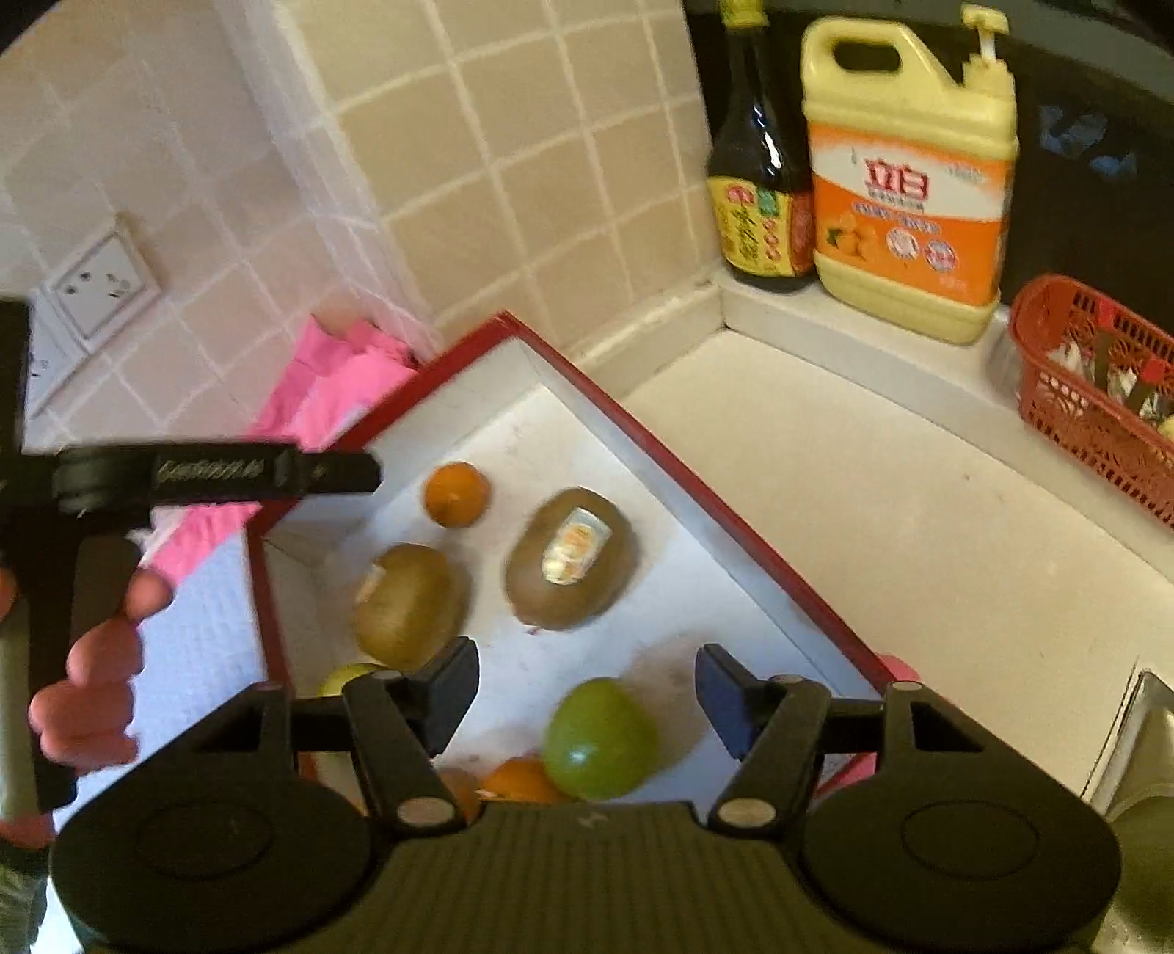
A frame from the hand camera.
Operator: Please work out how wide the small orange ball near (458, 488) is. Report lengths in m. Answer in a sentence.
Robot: The small orange ball near (458, 488) is roughly 0.04 m across.
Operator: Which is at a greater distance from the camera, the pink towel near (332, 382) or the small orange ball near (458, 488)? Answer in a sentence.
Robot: Out of the pink towel near (332, 382) and the small orange ball near (458, 488), the one further from the camera is the pink towel.
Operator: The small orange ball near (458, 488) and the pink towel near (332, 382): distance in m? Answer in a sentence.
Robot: As the crow flies, the small orange ball near (458, 488) to the pink towel near (332, 382) is 0.20 m.
